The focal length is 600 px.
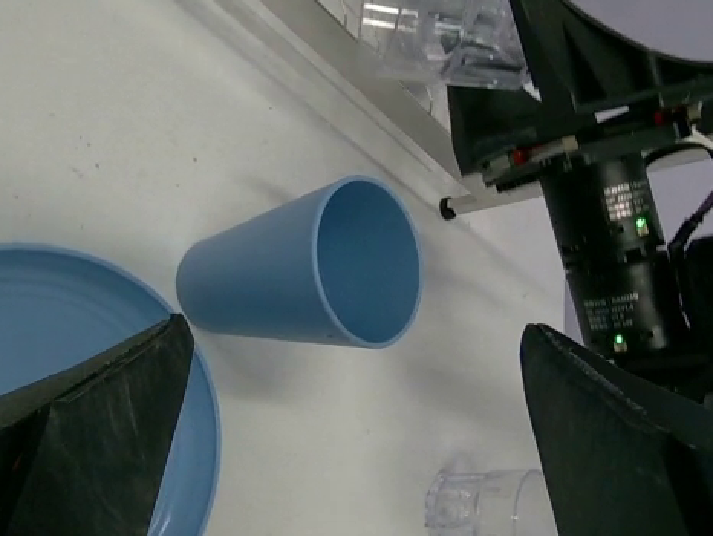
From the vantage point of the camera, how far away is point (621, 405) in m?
0.090

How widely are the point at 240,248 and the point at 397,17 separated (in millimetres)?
143

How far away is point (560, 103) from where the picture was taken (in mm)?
279

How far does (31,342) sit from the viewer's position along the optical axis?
0.291 metres

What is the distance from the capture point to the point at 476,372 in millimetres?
621

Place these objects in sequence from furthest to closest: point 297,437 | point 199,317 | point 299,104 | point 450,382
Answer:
point 450,382 → point 299,104 → point 297,437 → point 199,317

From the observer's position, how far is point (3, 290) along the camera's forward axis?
0.922 ft

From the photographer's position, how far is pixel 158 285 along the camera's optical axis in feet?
1.162

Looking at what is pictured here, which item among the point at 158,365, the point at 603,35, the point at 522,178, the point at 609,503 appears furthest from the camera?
the point at 522,178

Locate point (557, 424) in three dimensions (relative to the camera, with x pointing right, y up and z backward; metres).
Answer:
(0.041, -0.032, -0.119)

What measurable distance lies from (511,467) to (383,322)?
1.354 ft

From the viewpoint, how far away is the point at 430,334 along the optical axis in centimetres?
56.6

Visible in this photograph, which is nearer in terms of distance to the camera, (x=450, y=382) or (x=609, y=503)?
(x=609, y=503)

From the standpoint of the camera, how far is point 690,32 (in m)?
0.778

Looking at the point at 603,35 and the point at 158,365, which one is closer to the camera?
the point at 158,365

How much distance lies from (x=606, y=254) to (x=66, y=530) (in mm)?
289

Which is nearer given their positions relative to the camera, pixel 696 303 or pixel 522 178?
pixel 696 303

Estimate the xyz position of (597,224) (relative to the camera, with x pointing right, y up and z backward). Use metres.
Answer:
(0.129, 0.023, -0.315)

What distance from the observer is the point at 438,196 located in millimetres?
608

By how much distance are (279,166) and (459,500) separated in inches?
12.41

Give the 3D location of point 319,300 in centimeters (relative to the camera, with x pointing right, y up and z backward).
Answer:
(-1.7, -1.5, -27.4)

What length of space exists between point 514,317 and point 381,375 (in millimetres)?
269

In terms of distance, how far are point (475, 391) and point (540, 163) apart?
0.358 m
